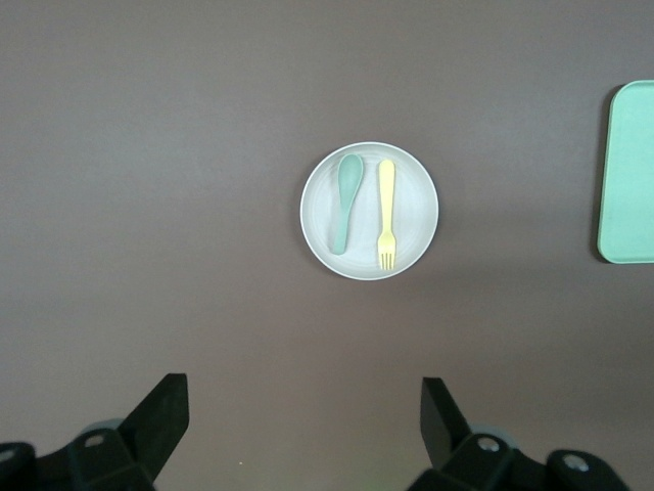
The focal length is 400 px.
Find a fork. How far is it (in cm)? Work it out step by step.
Location: (386, 168)
Opposite edges: (386, 160), (386, 269)
Apparent span = 269 − 160 = 109 px
Actual span ≈ 16.1 cm
Distance = focal length × actual span / apparent span = 400 × 16.1 / 109 = 59.1 cm
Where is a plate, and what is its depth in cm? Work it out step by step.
Location: (416, 198)
Opposite edges: (300, 211), (438, 211)
Apparent span = 438 − 300 = 138 px
Actual span ≈ 20.1 cm
Distance = focal length × actual span / apparent span = 400 × 20.1 / 138 = 58.3 cm
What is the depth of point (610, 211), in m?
0.59
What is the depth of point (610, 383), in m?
0.64
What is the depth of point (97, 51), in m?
0.55
